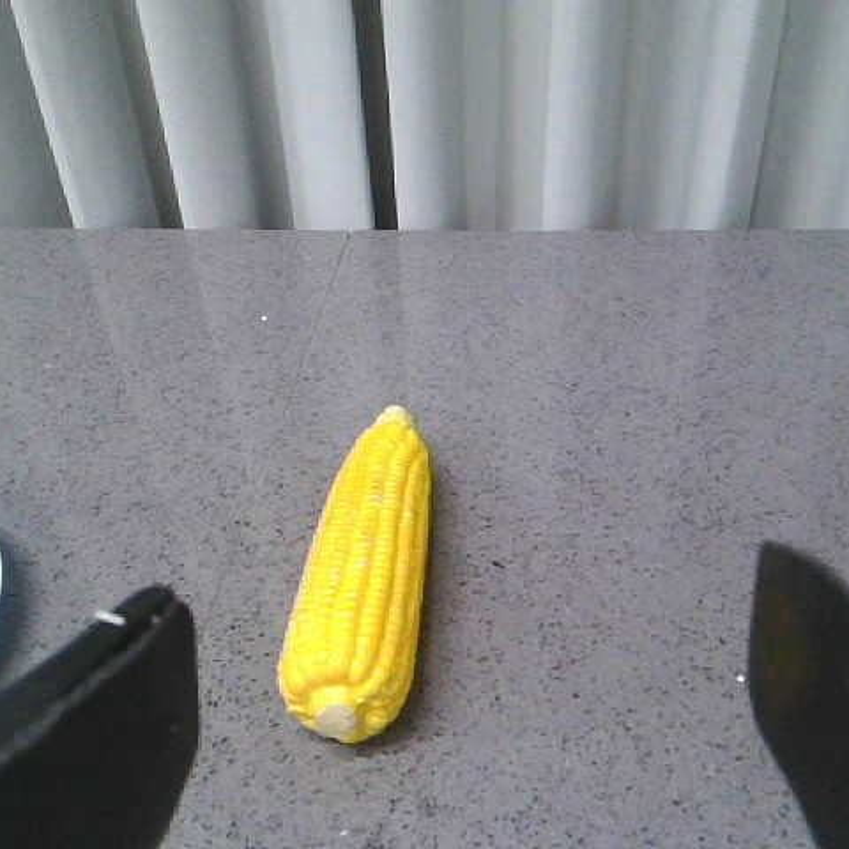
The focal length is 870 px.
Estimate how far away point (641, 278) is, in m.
0.623
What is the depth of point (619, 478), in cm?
44.4
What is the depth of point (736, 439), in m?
0.468
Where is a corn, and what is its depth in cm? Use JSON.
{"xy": [347, 662], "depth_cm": 29.9}
